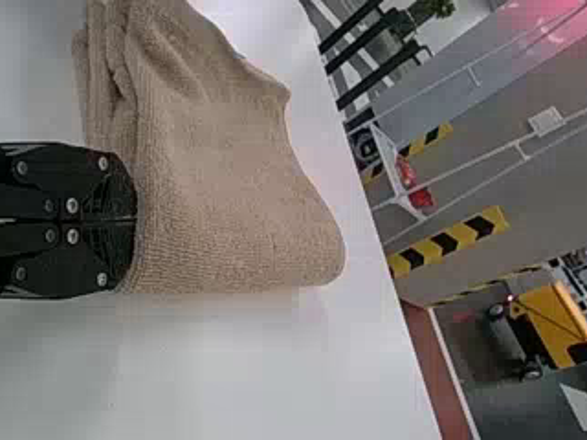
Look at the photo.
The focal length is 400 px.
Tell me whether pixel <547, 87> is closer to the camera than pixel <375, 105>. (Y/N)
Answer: Y.
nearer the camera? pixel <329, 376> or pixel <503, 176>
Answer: Pixel <329, 376>.
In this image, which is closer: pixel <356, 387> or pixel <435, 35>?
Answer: Pixel <356, 387>.
